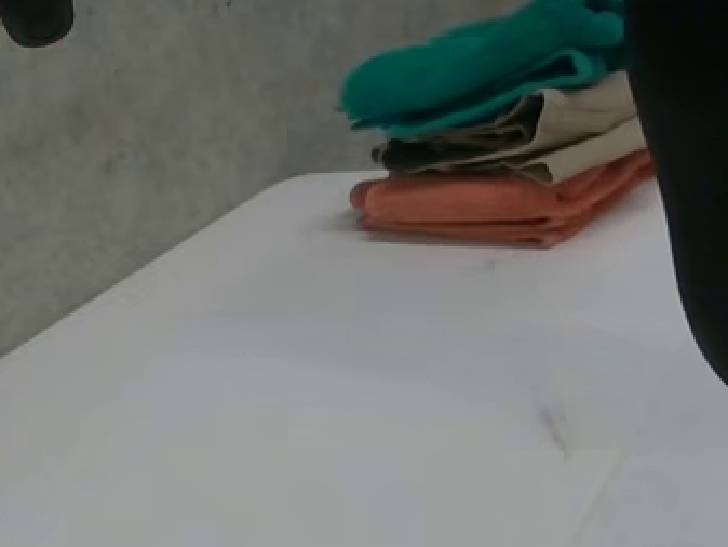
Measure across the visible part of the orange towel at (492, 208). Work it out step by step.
Real span ≈ 20.8 cm
Opposite edges: (359, 221), (622, 196)
Span in the image = √((622 − 359)² + (221 − 196)²) = 264 px
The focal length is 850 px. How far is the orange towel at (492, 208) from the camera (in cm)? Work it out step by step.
Distance = focal length × real span / span in the image = 850 × 20.8 / 264 = 67.0 cm
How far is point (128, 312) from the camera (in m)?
0.750
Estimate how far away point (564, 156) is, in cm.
58.2
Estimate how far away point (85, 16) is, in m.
0.803
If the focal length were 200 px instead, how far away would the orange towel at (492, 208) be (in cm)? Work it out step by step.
Distance = focal length × real span / span in the image = 200 × 20.8 / 264 = 15.8 cm
